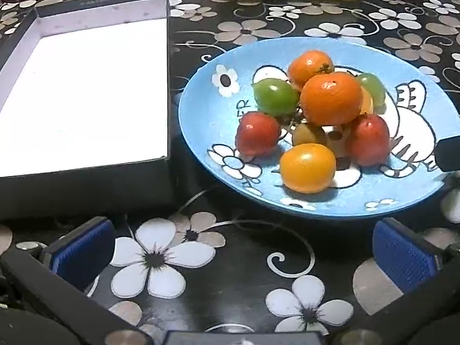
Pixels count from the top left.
<question>Pushing the blue plate at x=419, y=113 from its right side in the image, would it travel toward the edge or the middle of the photo?</question>
<answer>The middle</answer>
<question>Would the orange at x=332, y=98 be in the half of this photo touching the neighbouring image if the neighbour went on the left?</question>
<answer>No</answer>
